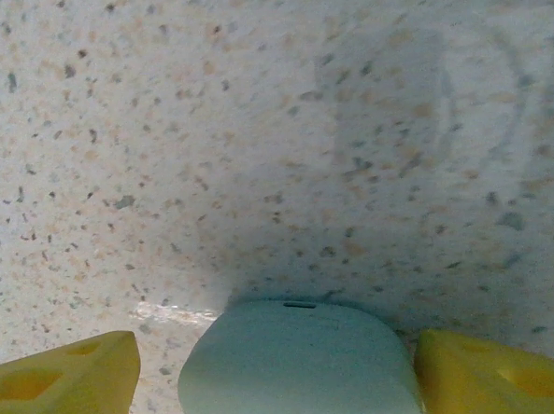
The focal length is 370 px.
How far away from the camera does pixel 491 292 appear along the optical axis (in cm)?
9.0

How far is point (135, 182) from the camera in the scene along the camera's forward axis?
10.4 cm

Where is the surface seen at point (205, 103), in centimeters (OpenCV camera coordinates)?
(-1.8, -2.6, 9.2)

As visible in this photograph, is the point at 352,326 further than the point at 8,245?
No

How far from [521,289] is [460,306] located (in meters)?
0.014

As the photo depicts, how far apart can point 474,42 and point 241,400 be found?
0.287 ft

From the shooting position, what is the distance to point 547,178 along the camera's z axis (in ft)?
0.262

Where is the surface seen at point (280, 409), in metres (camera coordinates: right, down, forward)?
(0.001, 0.040, 0.071)

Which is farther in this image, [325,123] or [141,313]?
[141,313]

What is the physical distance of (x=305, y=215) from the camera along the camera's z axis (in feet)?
0.312

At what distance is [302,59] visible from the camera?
0.084 m

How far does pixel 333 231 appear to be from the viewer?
9.5 centimetres

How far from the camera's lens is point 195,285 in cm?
11.0

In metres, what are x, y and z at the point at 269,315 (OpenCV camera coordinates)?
(-0.002, 0.026, 0.086)

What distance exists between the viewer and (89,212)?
11.1cm

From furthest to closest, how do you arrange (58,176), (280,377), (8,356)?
(8,356)
(58,176)
(280,377)

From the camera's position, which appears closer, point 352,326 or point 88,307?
point 352,326

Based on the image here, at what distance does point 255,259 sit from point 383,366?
0.141ft

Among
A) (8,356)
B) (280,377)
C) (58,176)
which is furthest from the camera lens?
(8,356)

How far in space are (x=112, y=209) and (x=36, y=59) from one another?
0.151 ft

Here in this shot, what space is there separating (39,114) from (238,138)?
61 mm

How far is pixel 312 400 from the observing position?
0.071m
